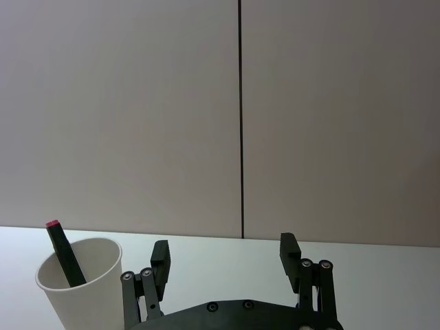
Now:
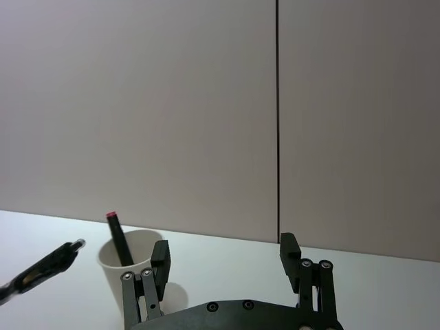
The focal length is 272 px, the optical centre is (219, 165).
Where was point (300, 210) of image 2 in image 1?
[265, 203]
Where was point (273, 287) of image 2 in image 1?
[243, 285]
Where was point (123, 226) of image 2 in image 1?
[73, 232]
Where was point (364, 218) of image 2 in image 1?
[328, 208]
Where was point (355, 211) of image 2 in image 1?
[319, 201]
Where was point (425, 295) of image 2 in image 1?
[385, 277]
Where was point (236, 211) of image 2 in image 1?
[200, 208]
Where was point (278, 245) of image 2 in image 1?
[245, 240]
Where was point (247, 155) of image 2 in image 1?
[210, 148]
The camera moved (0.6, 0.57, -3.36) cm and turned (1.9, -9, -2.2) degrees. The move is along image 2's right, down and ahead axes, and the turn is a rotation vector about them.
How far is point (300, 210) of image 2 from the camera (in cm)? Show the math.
In image 1: (265, 203)
Lens distortion: small
Without the rotation = (265, 203) rotated by (-1.9, 9, 2.2) degrees = (309, 217)
Shift in x = 309 − 300 = 9 px, too small to triangulate
Estimated depth ≈ 47.5 cm
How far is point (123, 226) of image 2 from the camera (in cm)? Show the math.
In image 1: (73, 232)
Lens distortion: small
Without the rotation = (73, 232) rotated by (-1.9, 9, 2.2) degrees = (121, 232)
Shift in y = 232 − 226 = 6 px, too small to triangulate
Estimated depth ≈ 60.9 cm
